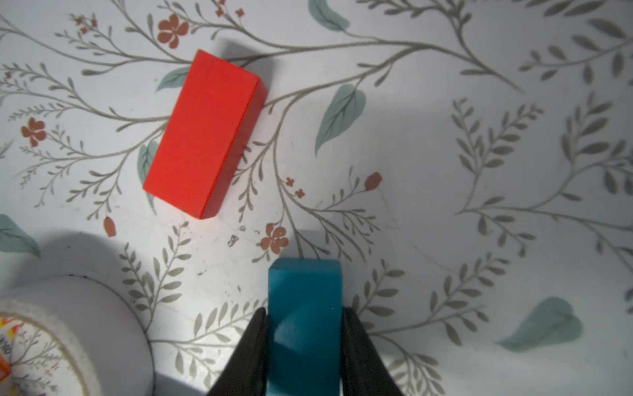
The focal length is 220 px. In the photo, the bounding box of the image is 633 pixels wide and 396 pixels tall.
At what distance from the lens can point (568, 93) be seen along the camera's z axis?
0.293 feet

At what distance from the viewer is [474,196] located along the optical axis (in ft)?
0.306

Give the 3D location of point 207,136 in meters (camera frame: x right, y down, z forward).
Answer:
(-0.040, -0.022, 0.091)

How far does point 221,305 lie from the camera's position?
10.5 centimetres

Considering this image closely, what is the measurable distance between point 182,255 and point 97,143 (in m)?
0.070

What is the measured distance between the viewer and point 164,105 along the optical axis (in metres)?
0.109

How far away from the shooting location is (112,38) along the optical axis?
11.1cm

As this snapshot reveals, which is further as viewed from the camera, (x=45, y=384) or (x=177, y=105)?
(x=45, y=384)

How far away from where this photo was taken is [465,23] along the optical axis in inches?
3.68

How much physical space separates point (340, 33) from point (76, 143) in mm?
141

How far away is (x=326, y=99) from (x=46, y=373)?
19.4cm

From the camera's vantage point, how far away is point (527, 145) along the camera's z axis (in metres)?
0.091

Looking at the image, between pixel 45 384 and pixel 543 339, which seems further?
pixel 45 384

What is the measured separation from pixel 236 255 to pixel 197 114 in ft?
0.197

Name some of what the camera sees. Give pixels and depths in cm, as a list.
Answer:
- red block (205,134): 9.1 cm
- teal block (305,284): 8.4 cm

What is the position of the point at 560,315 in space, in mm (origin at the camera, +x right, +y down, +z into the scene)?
(103, 46, 90)

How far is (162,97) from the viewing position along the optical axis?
109 mm

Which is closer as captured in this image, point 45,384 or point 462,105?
point 462,105
